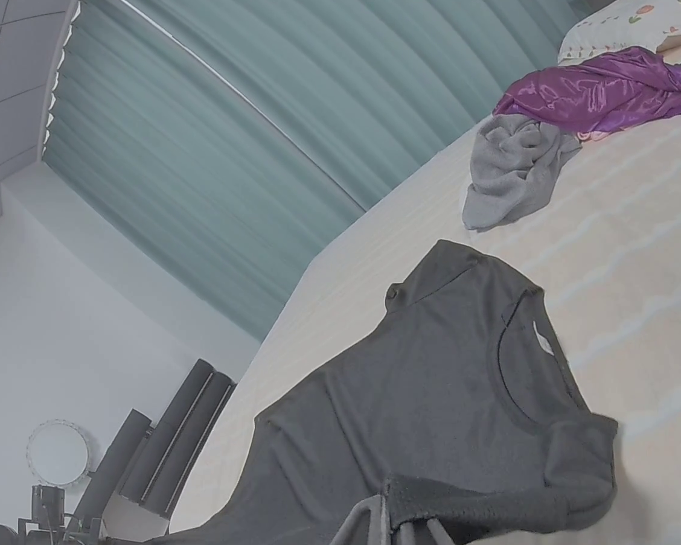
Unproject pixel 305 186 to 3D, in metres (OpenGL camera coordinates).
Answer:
(-0.216, 0.521, -1.910)

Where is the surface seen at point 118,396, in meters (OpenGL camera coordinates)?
(-1.667, -0.819, -1.940)

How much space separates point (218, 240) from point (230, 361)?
1.047 m

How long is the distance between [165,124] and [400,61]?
1.492 metres

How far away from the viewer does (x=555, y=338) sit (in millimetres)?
232

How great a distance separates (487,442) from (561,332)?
0.120 meters

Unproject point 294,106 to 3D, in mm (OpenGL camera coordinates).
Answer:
(-264, 911, -1670)

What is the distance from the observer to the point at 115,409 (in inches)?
74.23

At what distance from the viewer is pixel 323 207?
1.952 metres

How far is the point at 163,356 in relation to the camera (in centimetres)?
227.9

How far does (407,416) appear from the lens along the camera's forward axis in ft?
1.006

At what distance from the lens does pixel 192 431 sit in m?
1.982

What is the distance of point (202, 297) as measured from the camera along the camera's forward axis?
109.15 inches

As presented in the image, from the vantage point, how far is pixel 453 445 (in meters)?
0.233

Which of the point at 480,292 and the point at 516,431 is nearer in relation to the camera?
the point at 516,431

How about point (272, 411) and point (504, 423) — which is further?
point (272, 411)

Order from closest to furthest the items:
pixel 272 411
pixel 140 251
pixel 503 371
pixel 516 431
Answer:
pixel 516 431, pixel 503 371, pixel 272 411, pixel 140 251

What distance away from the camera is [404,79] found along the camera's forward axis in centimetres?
145.0

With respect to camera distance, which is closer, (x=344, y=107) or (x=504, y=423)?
(x=504, y=423)

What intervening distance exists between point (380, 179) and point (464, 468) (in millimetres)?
1700

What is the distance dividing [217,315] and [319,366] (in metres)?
2.445

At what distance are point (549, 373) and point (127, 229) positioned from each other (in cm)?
306.8

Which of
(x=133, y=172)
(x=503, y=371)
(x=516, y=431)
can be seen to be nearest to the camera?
(x=516, y=431)
